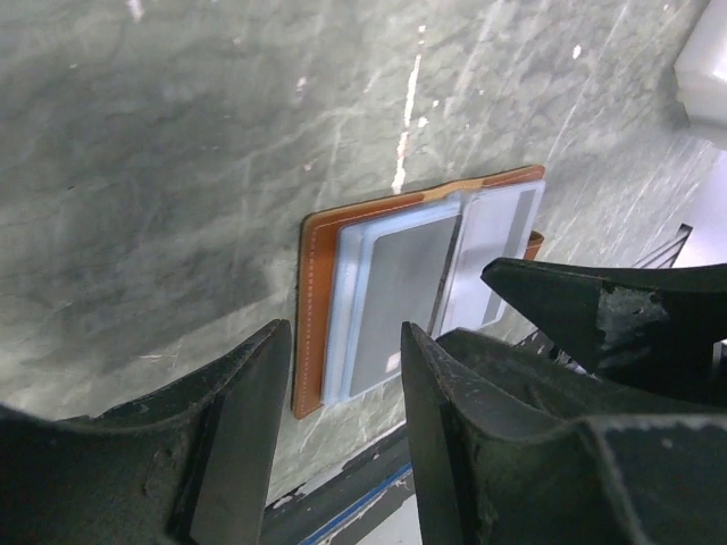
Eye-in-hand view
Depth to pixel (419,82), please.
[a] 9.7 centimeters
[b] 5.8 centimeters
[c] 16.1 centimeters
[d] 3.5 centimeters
[c] 16.1 centimeters
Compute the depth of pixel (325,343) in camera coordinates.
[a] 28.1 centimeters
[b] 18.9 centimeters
[b] 18.9 centimeters
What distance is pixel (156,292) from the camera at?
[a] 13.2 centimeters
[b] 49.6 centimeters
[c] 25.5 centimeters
[a] 13.2 centimeters
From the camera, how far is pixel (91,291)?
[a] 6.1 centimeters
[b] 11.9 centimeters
[b] 11.9 centimeters
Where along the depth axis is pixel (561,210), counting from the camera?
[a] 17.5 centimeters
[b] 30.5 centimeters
[b] 30.5 centimeters
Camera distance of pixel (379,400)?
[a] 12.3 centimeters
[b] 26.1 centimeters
[b] 26.1 centimeters
